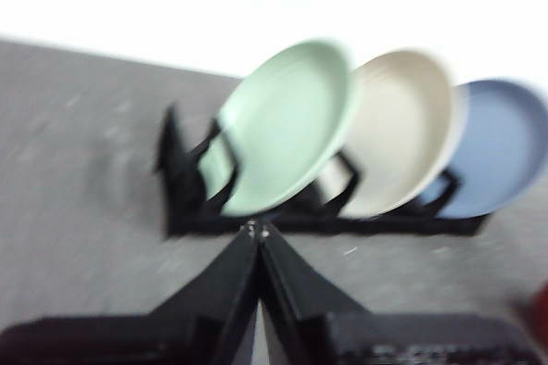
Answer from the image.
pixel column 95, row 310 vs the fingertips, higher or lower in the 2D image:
lower
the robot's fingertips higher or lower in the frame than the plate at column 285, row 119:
lower
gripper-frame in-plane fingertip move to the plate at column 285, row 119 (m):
right: 0.027, then down: 0.054
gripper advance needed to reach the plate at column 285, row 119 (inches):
12.7
